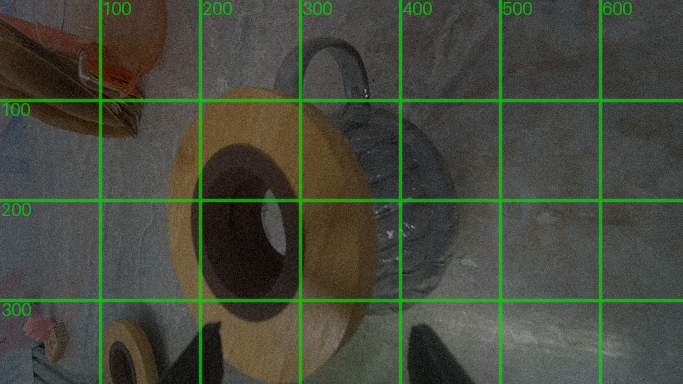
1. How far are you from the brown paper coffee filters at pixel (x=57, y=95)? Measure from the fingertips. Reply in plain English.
Measured from the fingertips, the brown paper coffee filters at pixel (x=57, y=95) is 0.358 meters away.
